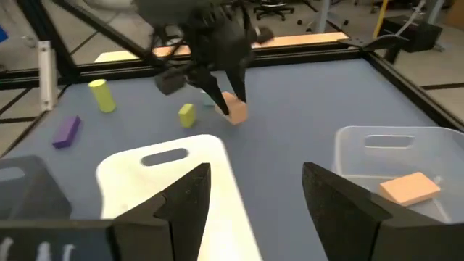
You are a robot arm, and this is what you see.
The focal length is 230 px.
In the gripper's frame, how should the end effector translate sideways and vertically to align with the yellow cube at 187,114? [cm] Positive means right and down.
[-9.0, 5.8]
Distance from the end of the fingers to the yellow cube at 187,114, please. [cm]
31.0
